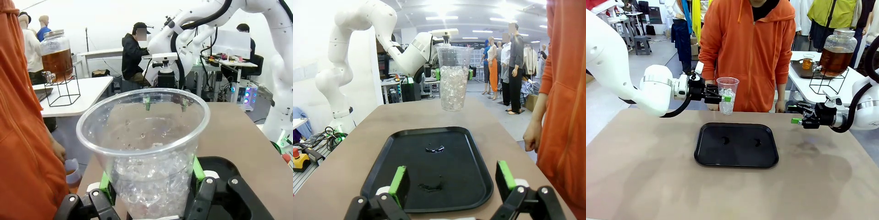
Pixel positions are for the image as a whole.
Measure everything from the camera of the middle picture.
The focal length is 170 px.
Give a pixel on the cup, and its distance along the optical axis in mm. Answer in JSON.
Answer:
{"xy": [453, 78], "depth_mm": 367}

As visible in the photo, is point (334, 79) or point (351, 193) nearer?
point (351, 193)

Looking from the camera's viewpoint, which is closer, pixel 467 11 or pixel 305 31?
pixel 305 31

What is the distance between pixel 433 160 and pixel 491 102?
156.19 inches

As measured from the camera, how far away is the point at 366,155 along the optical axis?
43.7 cm

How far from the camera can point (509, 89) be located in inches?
136.26

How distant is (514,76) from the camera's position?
2.845 meters

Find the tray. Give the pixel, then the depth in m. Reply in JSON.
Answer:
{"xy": [384, 156], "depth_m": 0.425}

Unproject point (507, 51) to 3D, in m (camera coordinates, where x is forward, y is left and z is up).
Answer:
(3.198, -1.537, 1.381)

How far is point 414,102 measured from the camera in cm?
95.6

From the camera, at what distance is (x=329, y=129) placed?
733 mm

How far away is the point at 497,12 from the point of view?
150.48 inches

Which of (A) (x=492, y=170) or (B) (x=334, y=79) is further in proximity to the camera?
(B) (x=334, y=79)

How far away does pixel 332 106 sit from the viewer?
754 mm

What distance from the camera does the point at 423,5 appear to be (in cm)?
347.4

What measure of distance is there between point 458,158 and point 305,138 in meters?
2.339

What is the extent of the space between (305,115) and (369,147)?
7.108 ft

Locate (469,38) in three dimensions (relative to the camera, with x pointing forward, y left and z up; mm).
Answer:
(5261, -1130, 2627)

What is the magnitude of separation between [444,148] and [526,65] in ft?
14.091
